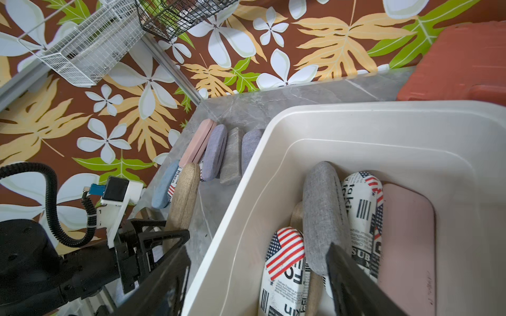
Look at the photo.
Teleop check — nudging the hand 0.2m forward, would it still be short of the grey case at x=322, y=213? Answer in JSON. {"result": false}
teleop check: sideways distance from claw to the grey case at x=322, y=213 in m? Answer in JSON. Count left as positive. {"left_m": -0.09}
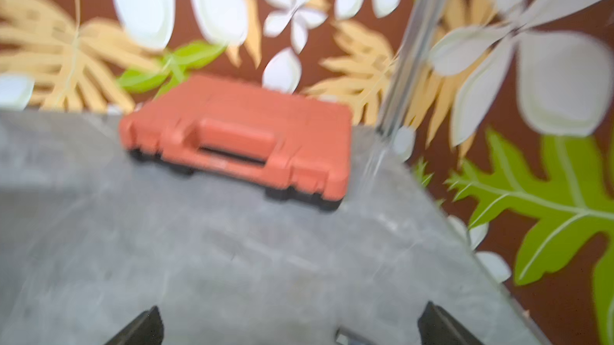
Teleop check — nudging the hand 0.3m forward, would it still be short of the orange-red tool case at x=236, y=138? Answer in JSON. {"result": false}
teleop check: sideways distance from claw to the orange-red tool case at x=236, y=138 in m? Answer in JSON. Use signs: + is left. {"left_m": 0.06}
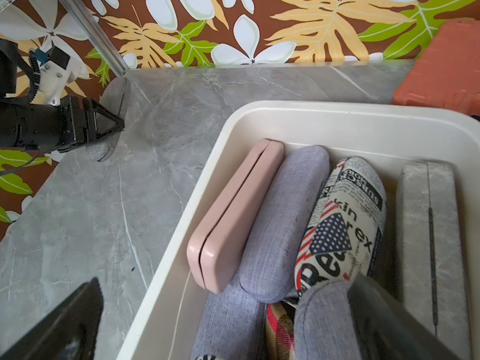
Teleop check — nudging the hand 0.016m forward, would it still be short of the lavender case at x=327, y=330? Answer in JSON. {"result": true}
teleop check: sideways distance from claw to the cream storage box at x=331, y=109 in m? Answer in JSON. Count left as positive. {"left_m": -0.11}
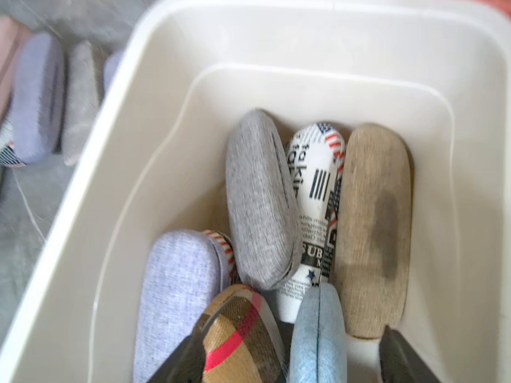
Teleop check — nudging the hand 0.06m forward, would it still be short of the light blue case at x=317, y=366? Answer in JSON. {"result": false}
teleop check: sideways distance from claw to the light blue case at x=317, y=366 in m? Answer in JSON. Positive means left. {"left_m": -0.02}
